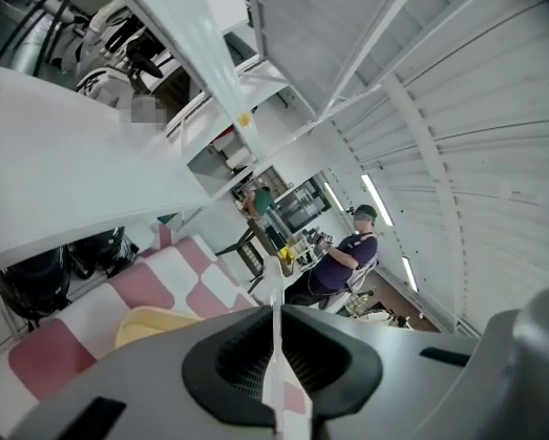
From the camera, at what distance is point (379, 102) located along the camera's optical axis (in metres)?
1.726

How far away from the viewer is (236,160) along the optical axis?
417.8 cm

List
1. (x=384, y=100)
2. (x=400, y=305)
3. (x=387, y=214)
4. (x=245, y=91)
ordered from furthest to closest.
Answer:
(x=400, y=305), (x=387, y=214), (x=384, y=100), (x=245, y=91)

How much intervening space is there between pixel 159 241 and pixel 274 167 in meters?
4.375

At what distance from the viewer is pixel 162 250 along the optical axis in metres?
0.241

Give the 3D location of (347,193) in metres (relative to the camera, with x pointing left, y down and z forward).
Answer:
(-2.252, -0.829, 4.597)

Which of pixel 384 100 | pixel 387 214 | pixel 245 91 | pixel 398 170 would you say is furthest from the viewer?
pixel 387 214

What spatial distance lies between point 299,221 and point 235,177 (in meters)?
4.025

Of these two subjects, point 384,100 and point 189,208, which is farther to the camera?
point 384,100

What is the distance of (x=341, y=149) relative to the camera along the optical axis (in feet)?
11.689

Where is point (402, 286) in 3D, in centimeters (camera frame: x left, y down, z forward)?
(-397.9, 199.6, 384.8)

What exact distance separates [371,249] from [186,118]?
1596mm

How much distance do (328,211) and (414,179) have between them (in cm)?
280.9

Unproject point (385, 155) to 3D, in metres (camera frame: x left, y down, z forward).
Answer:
(-1.931, -1.150, 2.350)

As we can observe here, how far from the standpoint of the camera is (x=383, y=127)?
199.3cm

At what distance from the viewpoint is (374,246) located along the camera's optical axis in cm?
106.8

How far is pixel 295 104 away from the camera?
3.723 metres

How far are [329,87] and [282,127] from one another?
4109 millimetres

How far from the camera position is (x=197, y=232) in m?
1.685

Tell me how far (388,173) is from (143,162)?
3415mm

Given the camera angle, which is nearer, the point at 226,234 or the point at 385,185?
the point at 226,234

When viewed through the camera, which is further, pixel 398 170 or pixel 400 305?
pixel 400 305

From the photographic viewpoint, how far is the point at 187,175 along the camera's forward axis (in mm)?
858
